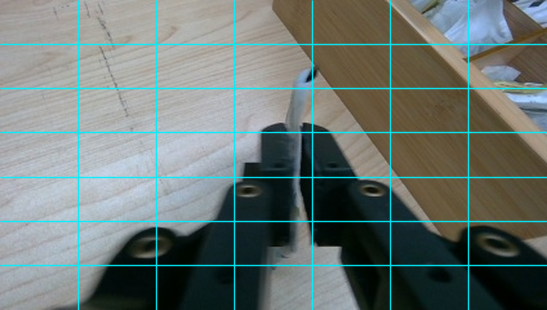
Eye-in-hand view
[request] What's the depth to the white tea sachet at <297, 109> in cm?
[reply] 11.3cm.
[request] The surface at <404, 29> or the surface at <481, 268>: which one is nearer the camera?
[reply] The surface at <481, 268>.
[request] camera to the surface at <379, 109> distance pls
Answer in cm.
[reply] 17.3cm.
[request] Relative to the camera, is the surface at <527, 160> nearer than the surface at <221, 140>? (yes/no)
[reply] Yes.
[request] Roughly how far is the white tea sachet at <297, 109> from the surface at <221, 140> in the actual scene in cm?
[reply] 7.1cm.
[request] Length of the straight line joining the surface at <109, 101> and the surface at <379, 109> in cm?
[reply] 16.7cm.
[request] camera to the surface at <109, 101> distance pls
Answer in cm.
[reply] 17.1cm.
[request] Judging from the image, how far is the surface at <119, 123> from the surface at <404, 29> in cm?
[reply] 16.5cm.
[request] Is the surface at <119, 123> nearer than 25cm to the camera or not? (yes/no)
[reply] Yes.
